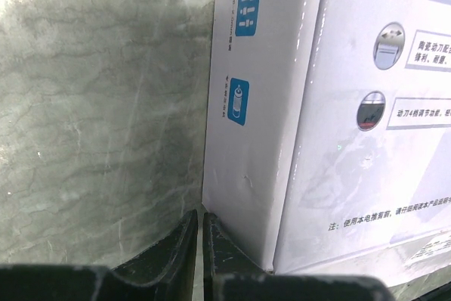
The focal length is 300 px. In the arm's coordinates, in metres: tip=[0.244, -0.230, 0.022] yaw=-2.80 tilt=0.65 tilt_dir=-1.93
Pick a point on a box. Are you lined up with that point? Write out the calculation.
Box: pixel (366, 207)
Spot straight below the gripper: (190, 208)
Gap right in the picture ≈ 0.049 m
Gap up in the picture ≈ 0.020 m
Picture right, in the arm's axes = (cos(yaw), sin(yaw)) = (cos(-2.80), sin(-2.80)) = (-0.942, -0.335)
Picture up, in the arm's axes = (-sin(yaw), cos(yaw)) = (0.335, -0.942)
Move = gap right * picture right + gap up * picture up = 0.049 * (-0.942, -0.335) + 0.020 * (0.335, -0.942) = (-0.039, -0.035) m
Target = tip + move = (0.244, -0.230) + (-0.039, -0.035) = (0.205, -0.265) m
Length of the move = sqrt((-0.039)^2 + (-0.035)^2) = 0.052 m
Lined up (within 0.02 m)? 0.052 >= 0.02, so no
